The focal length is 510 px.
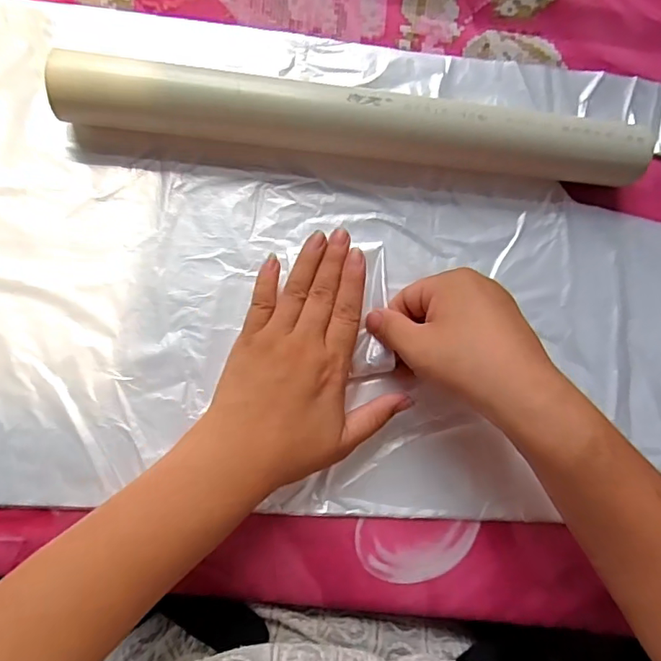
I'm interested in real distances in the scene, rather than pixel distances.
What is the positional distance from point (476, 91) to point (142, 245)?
0.789 feet

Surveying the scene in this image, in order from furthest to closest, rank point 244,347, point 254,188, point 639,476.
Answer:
point 254,188 > point 244,347 > point 639,476

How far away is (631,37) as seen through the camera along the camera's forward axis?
0.359 metres

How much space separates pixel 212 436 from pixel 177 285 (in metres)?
0.105

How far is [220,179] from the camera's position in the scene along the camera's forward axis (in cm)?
32.2

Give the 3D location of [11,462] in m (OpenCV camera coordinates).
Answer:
(-0.188, 0.078, 0.303)

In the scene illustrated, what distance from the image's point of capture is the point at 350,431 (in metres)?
0.294

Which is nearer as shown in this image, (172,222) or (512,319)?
(512,319)

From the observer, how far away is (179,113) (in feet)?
0.961

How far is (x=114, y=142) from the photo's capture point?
12.23 inches

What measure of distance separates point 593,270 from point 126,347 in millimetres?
306

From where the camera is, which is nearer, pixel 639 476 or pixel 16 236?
pixel 639 476

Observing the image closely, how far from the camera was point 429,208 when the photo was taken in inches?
13.24

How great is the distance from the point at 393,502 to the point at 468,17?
0.328 metres

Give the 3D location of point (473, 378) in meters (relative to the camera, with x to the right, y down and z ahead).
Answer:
(0.071, 0.024, 0.254)

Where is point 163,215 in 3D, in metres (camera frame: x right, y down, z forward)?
(-0.104, -0.071, 0.318)

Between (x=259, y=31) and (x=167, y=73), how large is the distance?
3.23 inches

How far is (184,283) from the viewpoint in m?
0.318

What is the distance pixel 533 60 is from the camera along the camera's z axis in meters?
0.351

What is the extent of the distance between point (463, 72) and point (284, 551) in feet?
1.096

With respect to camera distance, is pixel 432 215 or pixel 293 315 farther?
pixel 432 215

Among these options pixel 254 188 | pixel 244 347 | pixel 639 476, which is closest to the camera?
pixel 639 476

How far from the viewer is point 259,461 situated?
264 millimetres
